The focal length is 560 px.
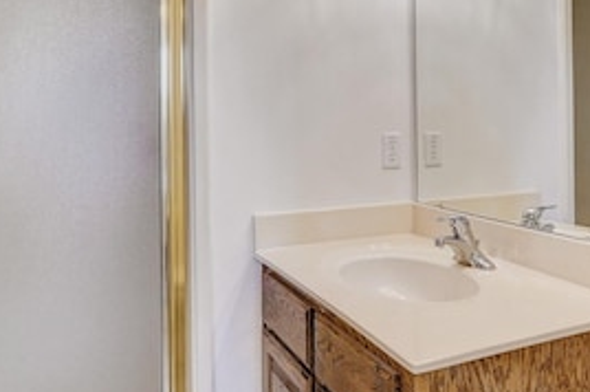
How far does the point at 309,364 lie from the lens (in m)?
1.46

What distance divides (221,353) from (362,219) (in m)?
0.61

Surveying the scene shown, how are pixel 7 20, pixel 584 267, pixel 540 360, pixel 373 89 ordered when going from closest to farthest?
pixel 540 360 < pixel 584 267 < pixel 7 20 < pixel 373 89

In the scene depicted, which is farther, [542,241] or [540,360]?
[542,241]

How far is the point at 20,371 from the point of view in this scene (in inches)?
69.1

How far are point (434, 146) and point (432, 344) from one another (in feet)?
3.24

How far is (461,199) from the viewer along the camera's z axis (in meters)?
1.78

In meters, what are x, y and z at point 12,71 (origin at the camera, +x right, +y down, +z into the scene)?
(-0.78, -0.36, 1.64)

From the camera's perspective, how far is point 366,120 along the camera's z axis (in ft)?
6.29

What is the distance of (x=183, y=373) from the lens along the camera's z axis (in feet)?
6.12

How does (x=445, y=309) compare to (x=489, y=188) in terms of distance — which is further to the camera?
(x=489, y=188)

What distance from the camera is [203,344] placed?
1.81 meters

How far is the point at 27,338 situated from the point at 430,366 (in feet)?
4.05

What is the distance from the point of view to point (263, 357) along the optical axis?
6.10 feet

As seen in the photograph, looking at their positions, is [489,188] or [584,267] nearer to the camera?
[584,267]

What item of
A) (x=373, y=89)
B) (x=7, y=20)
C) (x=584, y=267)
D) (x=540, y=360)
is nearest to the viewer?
(x=540, y=360)

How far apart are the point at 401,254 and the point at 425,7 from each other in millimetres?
853

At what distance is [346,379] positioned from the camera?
1.25m

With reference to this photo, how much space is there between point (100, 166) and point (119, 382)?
0.65 meters

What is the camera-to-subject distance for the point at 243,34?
1735 mm

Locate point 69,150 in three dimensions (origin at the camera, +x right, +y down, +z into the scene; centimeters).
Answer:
(-64, -15, 171)

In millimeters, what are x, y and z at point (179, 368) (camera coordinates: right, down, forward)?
(-335, 509, 1865)

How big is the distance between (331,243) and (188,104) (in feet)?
2.10
